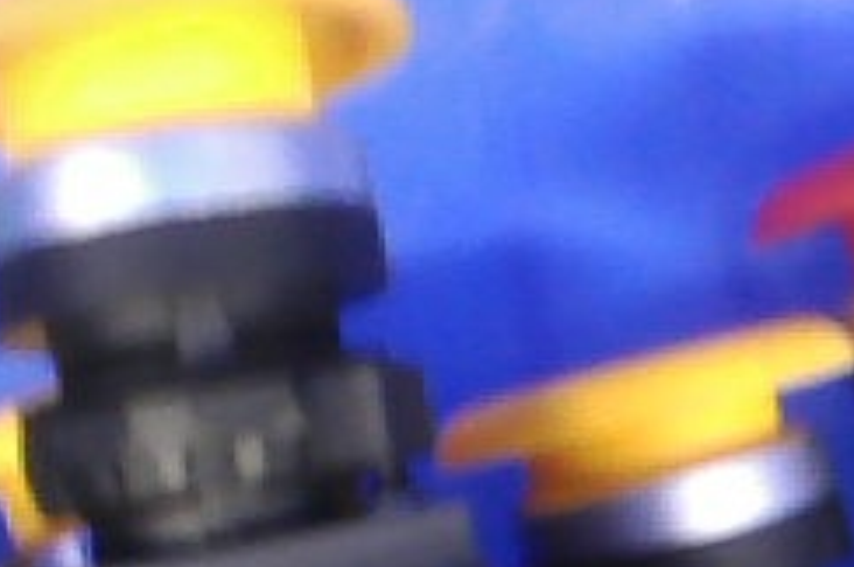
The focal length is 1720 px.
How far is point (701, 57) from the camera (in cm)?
17.6
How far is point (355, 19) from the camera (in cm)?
11.8
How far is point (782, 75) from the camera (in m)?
0.176
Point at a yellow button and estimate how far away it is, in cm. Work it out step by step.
Pixel: (596, 432)
Edges: (633, 359), (670, 475)
Apparent size = sqrt((670 - 633)**2 + (475 - 359)**2) = 122 px
Actual size ~ 1.1 cm
Distance from the camera = focal length * actual size / apparent size = 1720 * 1.1 / 122 = 15.5 cm
